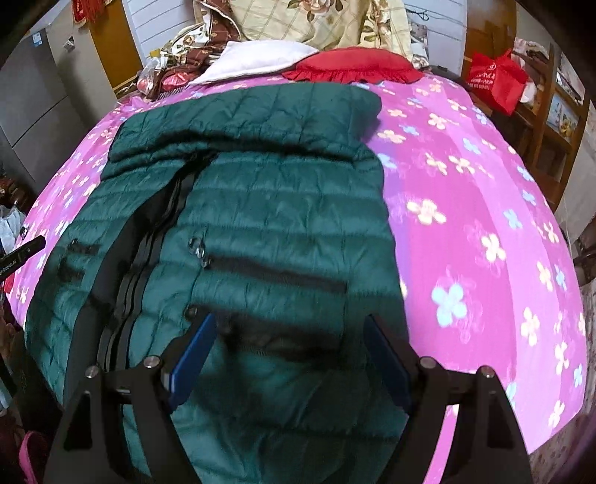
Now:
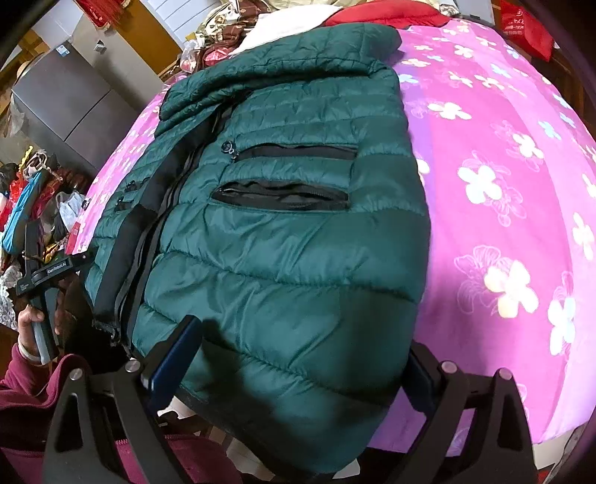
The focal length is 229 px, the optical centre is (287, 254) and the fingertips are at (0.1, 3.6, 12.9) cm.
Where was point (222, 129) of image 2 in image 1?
[184, 206]
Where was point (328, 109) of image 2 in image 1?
[314, 214]
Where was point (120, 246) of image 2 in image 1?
[80, 348]
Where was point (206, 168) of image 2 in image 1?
[171, 269]
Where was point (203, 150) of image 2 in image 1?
[164, 236]
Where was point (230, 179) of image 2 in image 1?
[207, 300]
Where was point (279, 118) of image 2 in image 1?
[257, 216]
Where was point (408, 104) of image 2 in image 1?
[388, 201]
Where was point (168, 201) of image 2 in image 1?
[127, 299]
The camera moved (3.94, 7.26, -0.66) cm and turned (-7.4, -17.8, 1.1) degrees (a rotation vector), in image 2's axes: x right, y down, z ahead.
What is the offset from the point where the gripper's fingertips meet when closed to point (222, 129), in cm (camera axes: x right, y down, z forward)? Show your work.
In image 1: (184, 206)
Lens distortion: too large to triangulate
Depth ≈ 23.4 cm
Right of the camera ≈ -7.7 cm
Down from the camera ≈ -14.9 cm
From the fingertips = (right, down, depth) - fingertips = (-7.7, -14.9, 23.4) - (0.1, 3.6, 12.9) = (-7.8, -18.5, 10.5) cm
Would closing now pinch that exact spot? no
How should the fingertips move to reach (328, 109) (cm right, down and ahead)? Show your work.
In image 1: (314, 214)
Lens distortion: too large to triangulate
Depth ≈ 17.0 cm
Right of the camera ≈ 3.6 cm
Down from the camera ≈ -12.8 cm
From the fingertips = (right, down, depth) - fingertips = (3.6, -12.8, 17.0) - (0.1, 3.6, 12.9) = (3.5, -16.4, 4.1) cm
Would closing now pinch that exact spot? no
